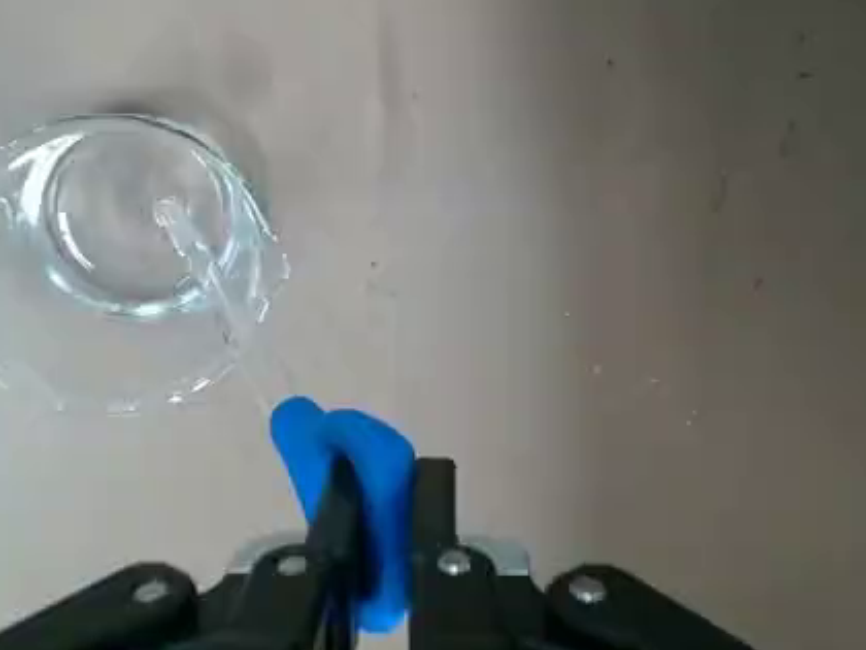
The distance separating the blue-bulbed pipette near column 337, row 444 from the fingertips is 1.6 centimeters.
